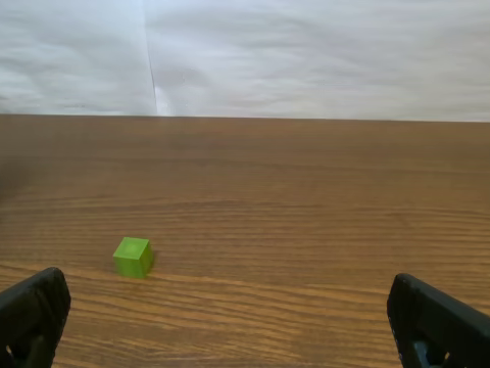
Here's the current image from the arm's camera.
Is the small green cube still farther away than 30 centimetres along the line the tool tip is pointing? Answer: No
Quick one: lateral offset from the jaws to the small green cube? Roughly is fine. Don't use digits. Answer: Nine centimetres left
